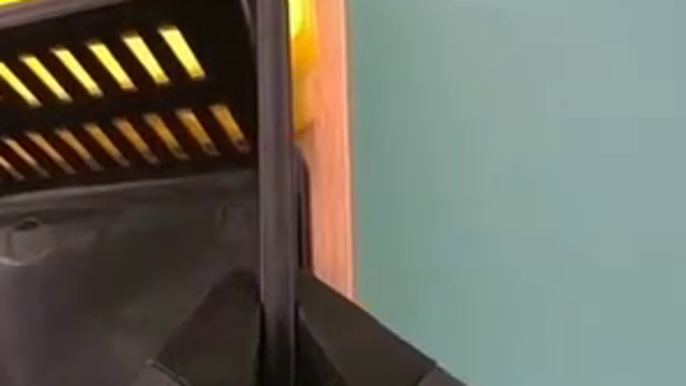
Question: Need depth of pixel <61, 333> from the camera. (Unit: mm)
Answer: 157

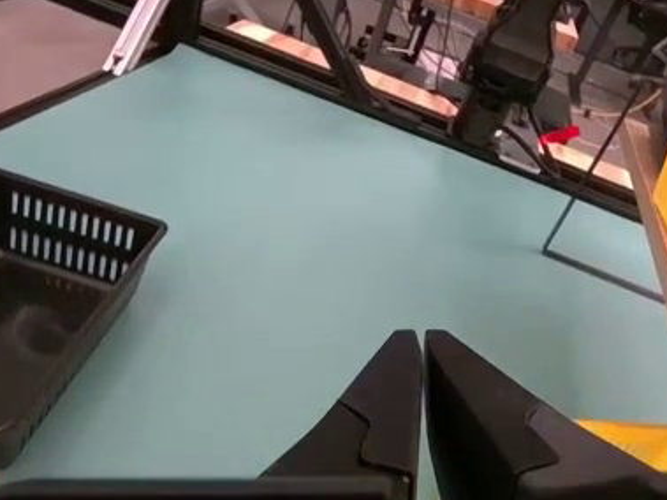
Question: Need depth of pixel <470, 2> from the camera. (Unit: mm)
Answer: 1586

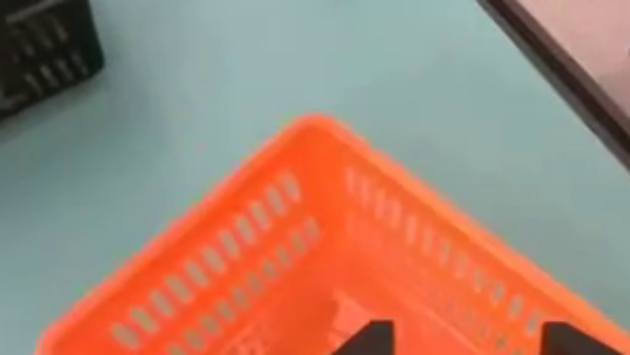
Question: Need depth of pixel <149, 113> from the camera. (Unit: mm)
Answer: 283

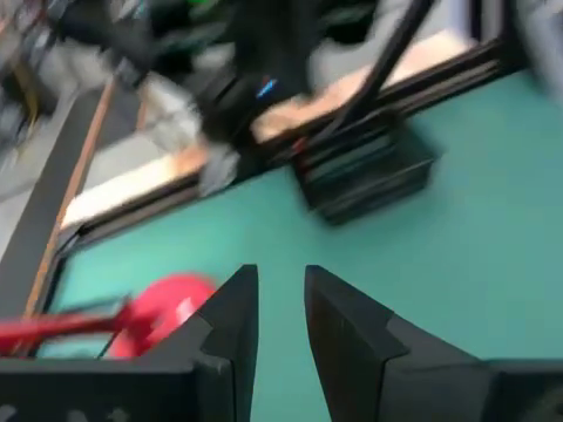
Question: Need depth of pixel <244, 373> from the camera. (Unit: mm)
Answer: 62

